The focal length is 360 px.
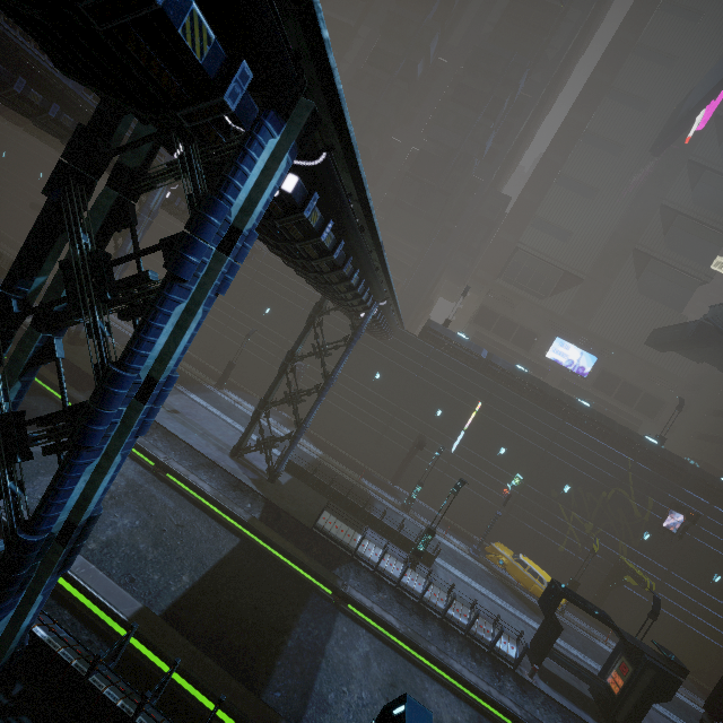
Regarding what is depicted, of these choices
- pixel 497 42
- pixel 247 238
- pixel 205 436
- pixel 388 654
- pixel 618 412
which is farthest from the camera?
pixel 497 42

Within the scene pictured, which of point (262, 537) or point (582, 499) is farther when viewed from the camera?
point (582, 499)

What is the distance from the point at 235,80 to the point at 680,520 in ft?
118

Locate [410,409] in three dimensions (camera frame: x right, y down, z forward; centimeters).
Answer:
(430, 420, 3162)

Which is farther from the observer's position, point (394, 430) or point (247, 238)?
point (394, 430)

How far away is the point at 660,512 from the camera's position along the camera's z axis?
2806 centimetres

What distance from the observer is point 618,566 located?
91.4ft

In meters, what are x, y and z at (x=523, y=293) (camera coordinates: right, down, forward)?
(20.15, -8.50, 44.94)

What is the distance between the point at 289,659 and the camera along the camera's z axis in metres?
11.8

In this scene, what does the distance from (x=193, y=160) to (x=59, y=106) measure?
638 inches

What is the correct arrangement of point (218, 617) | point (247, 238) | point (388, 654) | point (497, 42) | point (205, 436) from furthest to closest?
point (497, 42)
point (205, 436)
point (388, 654)
point (218, 617)
point (247, 238)

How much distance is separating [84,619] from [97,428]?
25.2 ft

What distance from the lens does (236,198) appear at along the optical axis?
224 inches

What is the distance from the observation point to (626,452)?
95.6 feet

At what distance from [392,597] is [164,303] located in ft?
54.8

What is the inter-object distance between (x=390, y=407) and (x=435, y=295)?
34.1 m

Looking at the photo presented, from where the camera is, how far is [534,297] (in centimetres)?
4469

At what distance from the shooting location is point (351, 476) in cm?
2731

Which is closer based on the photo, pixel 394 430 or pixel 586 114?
pixel 394 430

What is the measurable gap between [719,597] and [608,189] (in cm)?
4229

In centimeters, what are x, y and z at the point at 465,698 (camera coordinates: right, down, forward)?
(410, 1322, 1417)

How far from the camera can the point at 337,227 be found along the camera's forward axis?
9812 mm

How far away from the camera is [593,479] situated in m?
28.9
